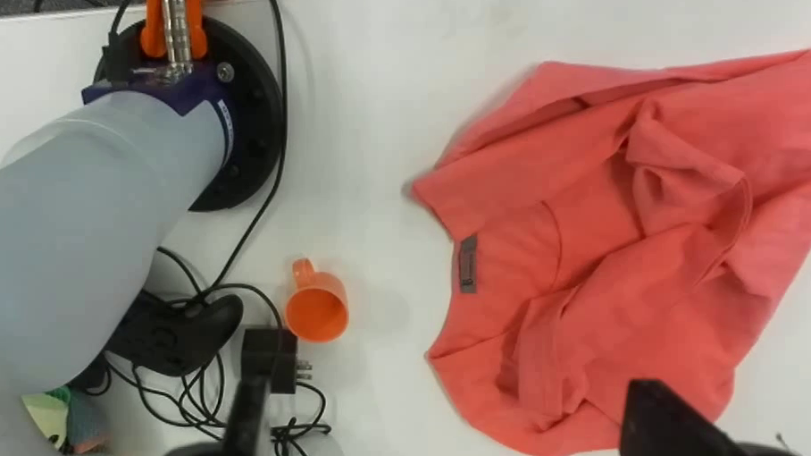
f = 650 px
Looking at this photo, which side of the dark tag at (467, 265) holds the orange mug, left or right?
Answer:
left
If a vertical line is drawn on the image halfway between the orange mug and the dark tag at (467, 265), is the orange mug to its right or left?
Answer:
left
